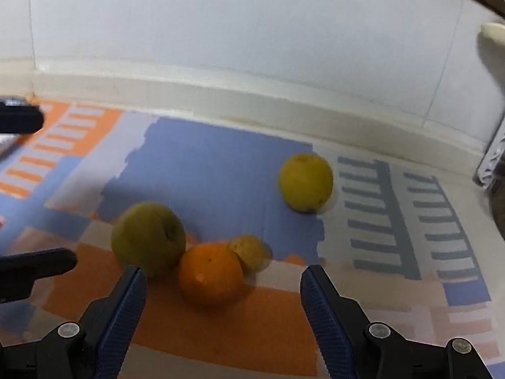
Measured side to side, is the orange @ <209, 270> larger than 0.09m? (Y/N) N
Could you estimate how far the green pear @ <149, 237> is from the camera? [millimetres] ~171mm
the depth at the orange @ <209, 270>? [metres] ~0.169m
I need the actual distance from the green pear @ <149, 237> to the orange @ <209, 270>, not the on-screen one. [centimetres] ~4.0cm
